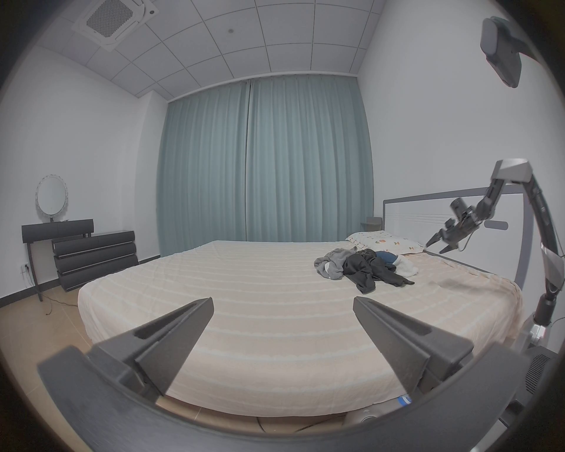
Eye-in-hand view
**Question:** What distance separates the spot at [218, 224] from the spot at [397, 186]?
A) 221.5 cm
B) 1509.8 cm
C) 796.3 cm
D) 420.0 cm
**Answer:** A

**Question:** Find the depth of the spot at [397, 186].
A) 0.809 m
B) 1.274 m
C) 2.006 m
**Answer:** B

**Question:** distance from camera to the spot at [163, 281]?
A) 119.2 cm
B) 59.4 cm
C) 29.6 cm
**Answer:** B

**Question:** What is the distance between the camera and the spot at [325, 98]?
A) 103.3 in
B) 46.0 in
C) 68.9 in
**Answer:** C

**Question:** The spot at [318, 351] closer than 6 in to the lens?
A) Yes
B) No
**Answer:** B

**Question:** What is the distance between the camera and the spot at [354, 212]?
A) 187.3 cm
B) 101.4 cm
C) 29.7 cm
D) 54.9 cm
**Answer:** A

